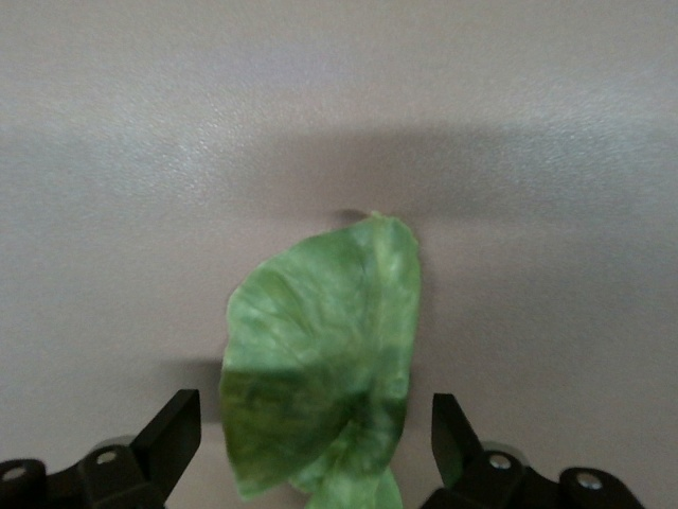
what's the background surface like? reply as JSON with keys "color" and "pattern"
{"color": "grey", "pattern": "plain"}

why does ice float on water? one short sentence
Ice is less dense than liquid water.

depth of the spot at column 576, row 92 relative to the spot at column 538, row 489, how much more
Approximately 3.6 cm

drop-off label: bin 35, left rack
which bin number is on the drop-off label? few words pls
Bin 35

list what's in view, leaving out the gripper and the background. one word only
Leaf

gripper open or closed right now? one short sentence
The gripper is open.

